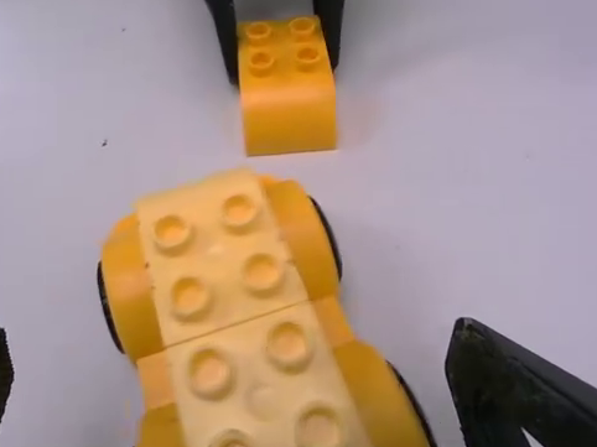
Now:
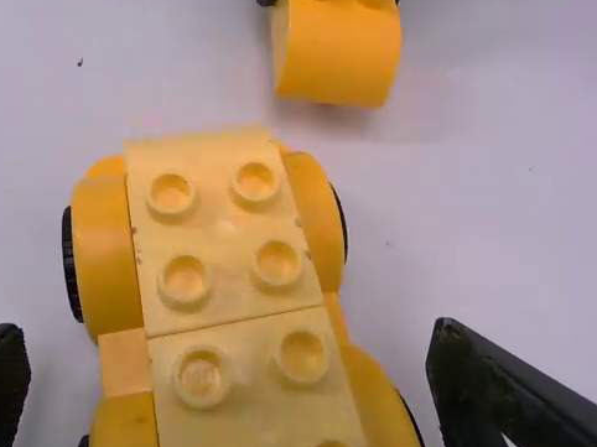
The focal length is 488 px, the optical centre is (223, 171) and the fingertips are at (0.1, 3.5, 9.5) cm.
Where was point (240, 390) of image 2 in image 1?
[242, 379]
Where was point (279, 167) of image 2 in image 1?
[258, 195]
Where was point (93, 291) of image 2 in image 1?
[127, 323]
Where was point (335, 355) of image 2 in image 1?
[317, 337]
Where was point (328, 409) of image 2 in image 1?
[318, 386]
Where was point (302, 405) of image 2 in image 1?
[295, 385]
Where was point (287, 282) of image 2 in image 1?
[271, 285]
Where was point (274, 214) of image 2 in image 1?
[256, 233]
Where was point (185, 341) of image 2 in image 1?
[193, 344]
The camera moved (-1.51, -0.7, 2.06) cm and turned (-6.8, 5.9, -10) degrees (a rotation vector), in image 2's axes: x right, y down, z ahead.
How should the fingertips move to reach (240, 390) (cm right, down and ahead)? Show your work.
In image 1: (242, 379)
Lens distortion: small
Corrected for the turn = (242, 379) rotated by (6.8, -5.9, 10) degrees = (162, 310)
Shift in y = 310 − 390 = -80 px
Pixels from centre = 310 − 171 = 139 px
Depth = (focal length × move down − pixels from centre × move ahead) ÷ shift = (488 × (-0.7) − 139 × 2.06) ÷ (-80) = (-341.6 − 286.34) ÷ (-80) = -627.94 ÷ (-80) = 7.8 cm
Right of the camera = (x − centre x) × depth ÷ focal length = (240 − 223) × 7.8 ÷ 488 = 0.3 cm
Down from the camera = (y − centre y) × depth ÷ focal length = (390 − 171) × 7.8 ÷ 488 = 3.5 cm
Offset = (right, down, depth) − fingertips = (0.3, 3.5, 7.8) − (0.1, 3.5, 9.5) = (0.2, 0.0, -1.7) cm
Between the fingers? yes
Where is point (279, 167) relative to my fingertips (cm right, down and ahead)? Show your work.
In image 1: (258, 195)
Lens distortion: small
Corrected for the turn = (258, 195) rotated by (6.8, -5.9, 10) degrees = (208, 139)
Shift in x = 208 − 279 = -71 px
Pixels from centre = 208 − 223 = -15 px
Depth = (focal length × move right − pixels from centre × move ahead) ÷ shift = (488 × (-1.51) − (-15) × 2.06) ÷ (-71) = (-736.88 − (-30.9)) ÷ (-71) = -705.98 ÷ (-71) = 9.9 cm
Right of the camera = (x − centre x) × depth ÷ focal length = (279 − 223) × 9.9 ÷ 488 = 1.1 cm
Down from the camera = (y − centre y) × depth ÷ focal length = (167 − 171) × 9.9 ÷ 488 = -0.1 cm
Offset = (right, down, depth) − fingertips = (1.1, -0.1, 9.9) − (0.1, 3.5, 9.5) = (1.0, -3.6, 0.4) cm
Between the fingers? no
